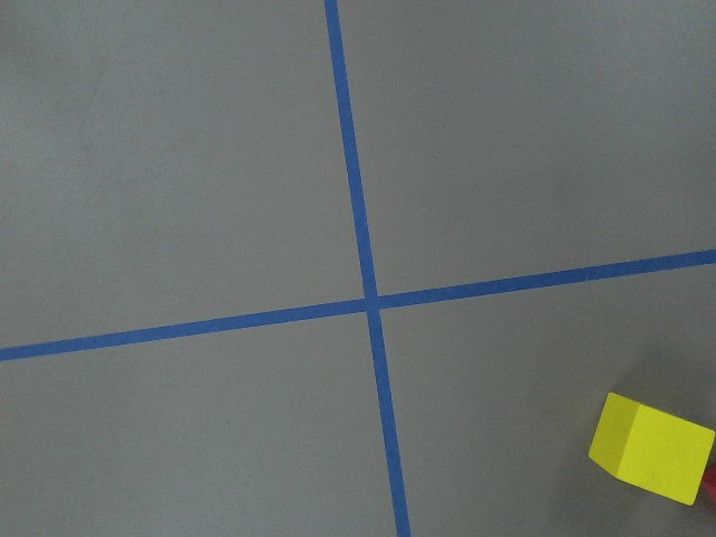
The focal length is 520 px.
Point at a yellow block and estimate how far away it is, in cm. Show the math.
Pixel: (650, 448)
Opposite edges: (637, 486), (664, 412)
Size in pixels = √((664 − 637)² + (486 − 412)²) = 79 px
Physical size ≈ 4.9 cm
Depth = focal length × physical size ÷ size in pixels = 520 × 4.9 ÷ 79 = 32.3 cm
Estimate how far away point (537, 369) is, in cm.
38.3
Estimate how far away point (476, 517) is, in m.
0.380
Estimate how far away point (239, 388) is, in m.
0.401
